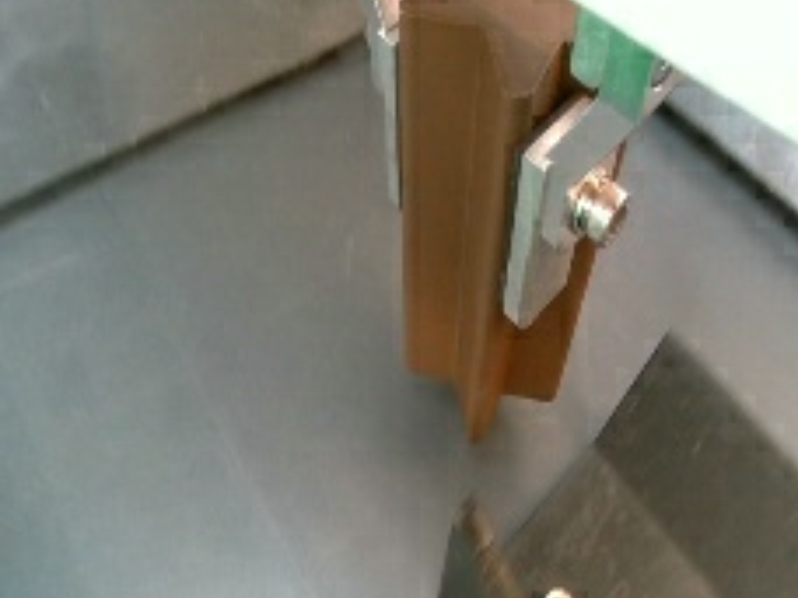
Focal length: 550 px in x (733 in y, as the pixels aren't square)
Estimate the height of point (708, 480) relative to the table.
It's 2.2 cm up.
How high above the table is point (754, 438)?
It's 3.5 cm up.
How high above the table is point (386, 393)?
It's 0.0 cm up.
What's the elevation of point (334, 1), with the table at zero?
It's 1.8 cm up.
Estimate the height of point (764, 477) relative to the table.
It's 3.2 cm up.
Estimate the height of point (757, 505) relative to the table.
It's 2.7 cm up.
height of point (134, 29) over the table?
It's 3.3 cm up.
